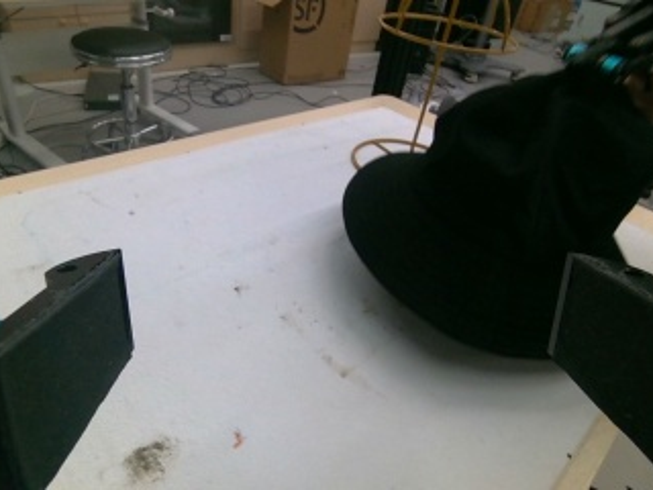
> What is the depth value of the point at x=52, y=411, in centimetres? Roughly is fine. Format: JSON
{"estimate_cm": 6}
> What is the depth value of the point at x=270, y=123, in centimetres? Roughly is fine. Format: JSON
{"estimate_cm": 68}
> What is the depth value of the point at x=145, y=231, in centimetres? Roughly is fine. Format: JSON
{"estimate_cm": 43}
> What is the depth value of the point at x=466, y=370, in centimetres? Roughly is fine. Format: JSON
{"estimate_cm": 36}
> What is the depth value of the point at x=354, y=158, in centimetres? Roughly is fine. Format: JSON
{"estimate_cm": 62}
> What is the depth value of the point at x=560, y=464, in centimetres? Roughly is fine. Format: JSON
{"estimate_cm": 31}
